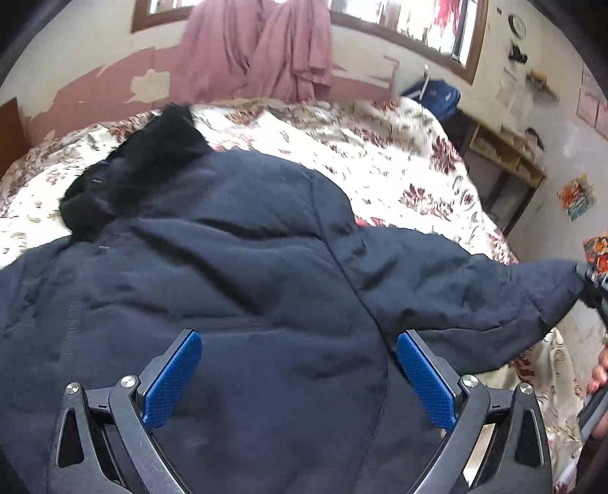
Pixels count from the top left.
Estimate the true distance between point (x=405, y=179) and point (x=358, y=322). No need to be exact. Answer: roughly 0.56 m
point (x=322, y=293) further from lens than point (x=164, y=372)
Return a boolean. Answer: true
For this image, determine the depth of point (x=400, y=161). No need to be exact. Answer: roughly 0.66 m
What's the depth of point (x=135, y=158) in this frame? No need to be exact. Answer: roughly 0.21 m
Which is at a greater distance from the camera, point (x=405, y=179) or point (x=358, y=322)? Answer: point (x=405, y=179)
